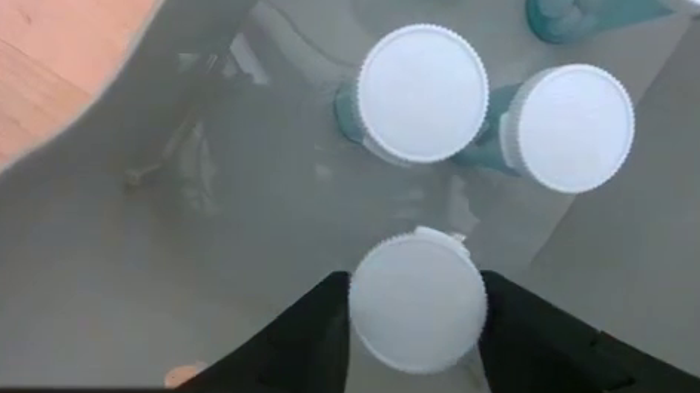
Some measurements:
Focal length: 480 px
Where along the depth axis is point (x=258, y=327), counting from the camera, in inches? around 6.2 inches
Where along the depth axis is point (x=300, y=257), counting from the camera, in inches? around 6.2 inches
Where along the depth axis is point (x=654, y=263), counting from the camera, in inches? around 4.7 inches
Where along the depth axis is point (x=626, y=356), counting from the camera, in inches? around 2.5 inches
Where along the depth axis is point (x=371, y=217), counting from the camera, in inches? around 6.2 inches
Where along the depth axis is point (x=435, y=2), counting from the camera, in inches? around 5.9 inches
